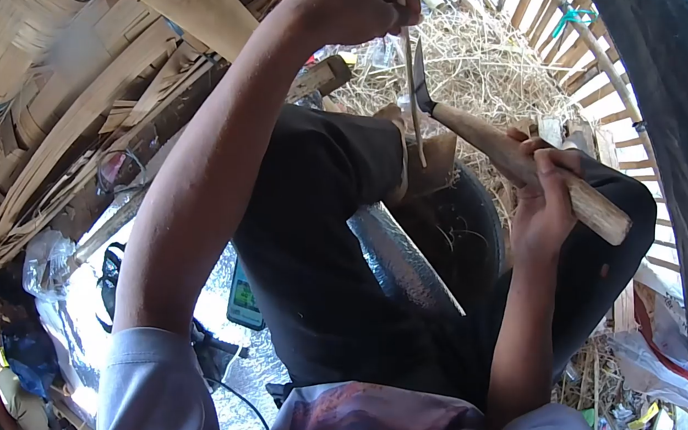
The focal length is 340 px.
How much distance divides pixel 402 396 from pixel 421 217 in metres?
0.537

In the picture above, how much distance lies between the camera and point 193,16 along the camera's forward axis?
34.5cm

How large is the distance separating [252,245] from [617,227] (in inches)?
12.29

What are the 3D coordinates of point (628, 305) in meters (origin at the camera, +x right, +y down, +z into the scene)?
(0.805, 0.267, 0.682)

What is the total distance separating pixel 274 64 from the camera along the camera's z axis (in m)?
0.183

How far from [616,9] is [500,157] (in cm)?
50.1

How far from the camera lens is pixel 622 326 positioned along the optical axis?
0.671m

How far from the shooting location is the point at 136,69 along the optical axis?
0.452 m

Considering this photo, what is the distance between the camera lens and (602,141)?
75.9 centimetres

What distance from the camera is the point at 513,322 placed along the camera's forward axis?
0.331 metres

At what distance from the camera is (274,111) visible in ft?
0.695

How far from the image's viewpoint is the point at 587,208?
0.788 feet

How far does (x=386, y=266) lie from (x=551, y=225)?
327 millimetres

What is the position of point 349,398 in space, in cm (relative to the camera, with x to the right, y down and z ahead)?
(0.4, 18.2, 29.9)

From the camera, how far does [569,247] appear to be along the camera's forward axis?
0.324m

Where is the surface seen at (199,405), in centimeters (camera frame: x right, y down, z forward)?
(-9.8, 12.8, 18.7)

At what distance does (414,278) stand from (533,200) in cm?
27.3
